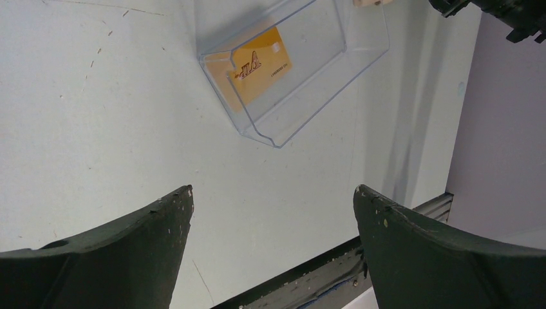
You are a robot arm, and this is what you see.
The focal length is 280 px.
distance from camera to the orange card seen at (257,62)? No need to be exact. Answer in a sentence.
Measured from the camera, the orange card seen at (257,62) is 11 in away.
Could you figure out which of pixel (158,31) and pixel (189,257) is farther away? Answer in a sentence.
As for pixel (158,31) and pixel (189,257), the farther away is pixel (189,257).
pixel (389,39) vs pixel (277,222), which is further away
Answer in a sentence.
Measured from the camera, the farther of pixel (389,39) and pixel (277,222) is pixel (389,39).
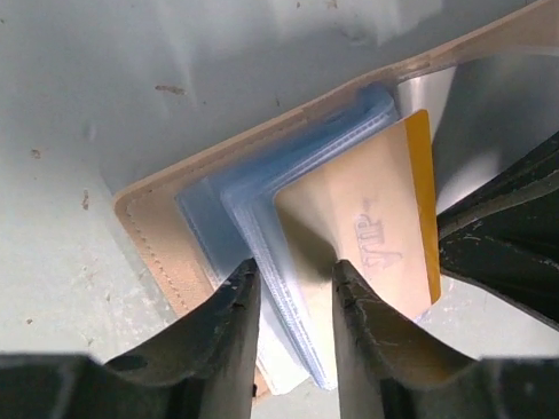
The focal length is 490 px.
distance from camera to the thin orange-yellow plastic credit card seen at (386,232)? No need to be exact. Answer in a sentence.
Measured from the camera, the thin orange-yellow plastic credit card seen at (386,232) is 6 in away.
Could you figure out which of pixel (360,354) and pixel (343,126) is farther away? Answer in a sentence.
As for pixel (360,354) and pixel (343,126), the farther away is pixel (343,126).
